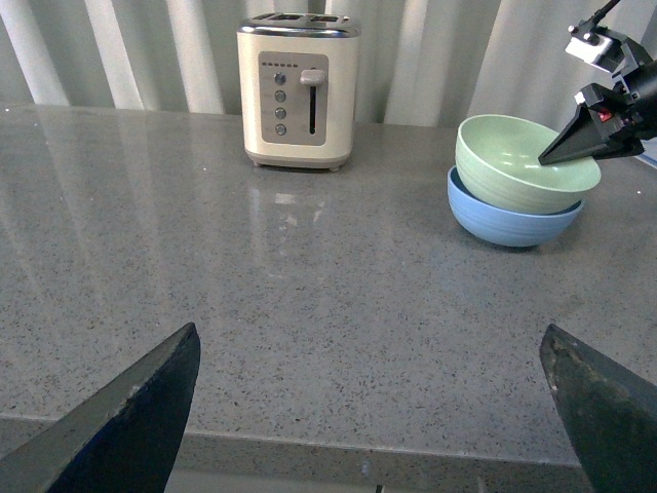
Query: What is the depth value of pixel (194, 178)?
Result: about 0.543 m
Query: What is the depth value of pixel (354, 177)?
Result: about 0.565 m
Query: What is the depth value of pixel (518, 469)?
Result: about 0.229 m
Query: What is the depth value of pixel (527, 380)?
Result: about 0.276 m
